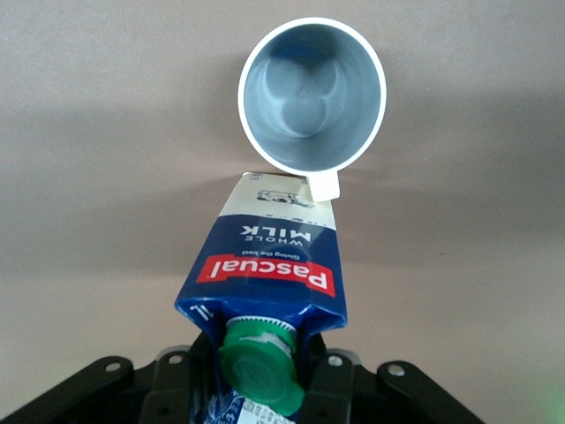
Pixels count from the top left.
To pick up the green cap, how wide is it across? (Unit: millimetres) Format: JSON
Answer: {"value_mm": 26}
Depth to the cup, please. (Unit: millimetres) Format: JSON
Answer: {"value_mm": 255}
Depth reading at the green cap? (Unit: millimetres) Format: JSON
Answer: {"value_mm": 113}
